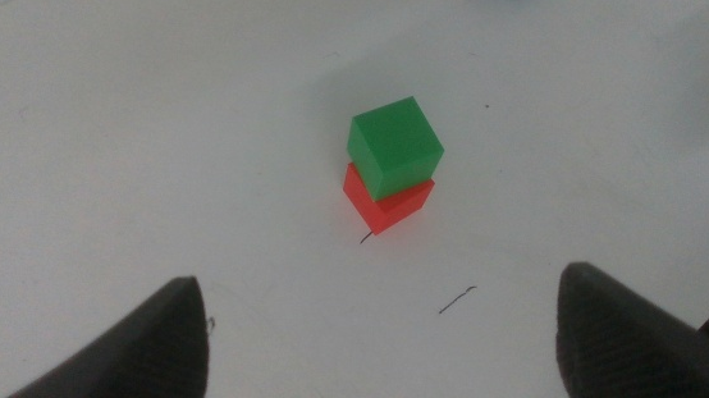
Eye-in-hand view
the scribble at x=457, y=302 distance along gripper axis: 29 centimetres.
gripper advance needed to reach the green cube at x=396, y=146: 28 centimetres.
required lateral move for the green cube at x=396, y=146: Right.
